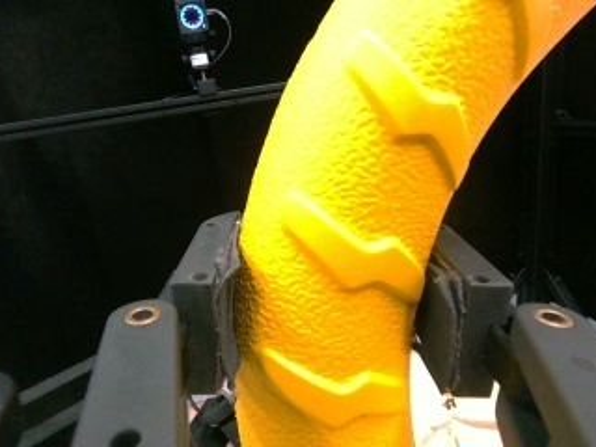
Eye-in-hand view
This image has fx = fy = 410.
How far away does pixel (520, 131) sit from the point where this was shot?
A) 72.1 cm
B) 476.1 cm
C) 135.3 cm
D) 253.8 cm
C
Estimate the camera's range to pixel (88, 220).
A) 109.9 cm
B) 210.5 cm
A
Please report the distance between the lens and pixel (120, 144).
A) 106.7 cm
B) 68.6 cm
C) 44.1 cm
A
